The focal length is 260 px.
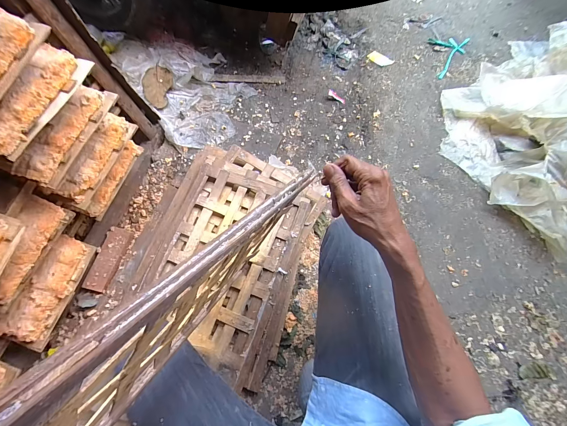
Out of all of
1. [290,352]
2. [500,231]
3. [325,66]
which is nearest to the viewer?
[290,352]

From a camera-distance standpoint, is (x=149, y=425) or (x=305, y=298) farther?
(x=305, y=298)

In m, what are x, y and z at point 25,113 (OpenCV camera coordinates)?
(-0.411, -0.159, 0.416)

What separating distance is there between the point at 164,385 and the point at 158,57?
98.1cm

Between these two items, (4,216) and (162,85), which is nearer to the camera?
(4,216)

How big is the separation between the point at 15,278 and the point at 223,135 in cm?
61.9

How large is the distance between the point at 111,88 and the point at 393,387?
0.82 metres

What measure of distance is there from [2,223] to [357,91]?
104.9cm

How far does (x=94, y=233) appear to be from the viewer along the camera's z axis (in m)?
0.71

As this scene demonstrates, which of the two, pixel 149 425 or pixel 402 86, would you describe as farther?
pixel 402 86

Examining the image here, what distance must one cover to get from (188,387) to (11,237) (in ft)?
1.37

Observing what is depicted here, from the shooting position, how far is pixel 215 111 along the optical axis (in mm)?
891

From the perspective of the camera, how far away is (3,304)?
505 mm

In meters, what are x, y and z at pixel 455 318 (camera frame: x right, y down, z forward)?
(0.476, 0.292, 0.723)

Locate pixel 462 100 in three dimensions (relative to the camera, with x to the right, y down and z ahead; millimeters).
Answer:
(657, -412, 958)

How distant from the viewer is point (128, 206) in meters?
0.79

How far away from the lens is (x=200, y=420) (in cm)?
44.1

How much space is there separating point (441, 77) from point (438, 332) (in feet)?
3.55

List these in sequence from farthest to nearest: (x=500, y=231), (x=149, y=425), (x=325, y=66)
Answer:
(x=325, y=66), (x=500, y=231), (x=149, y=425)

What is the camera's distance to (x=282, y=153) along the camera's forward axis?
0.87m

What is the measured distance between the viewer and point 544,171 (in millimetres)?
795

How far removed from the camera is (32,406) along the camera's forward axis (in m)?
0.10

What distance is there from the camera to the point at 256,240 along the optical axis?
20.46 inches
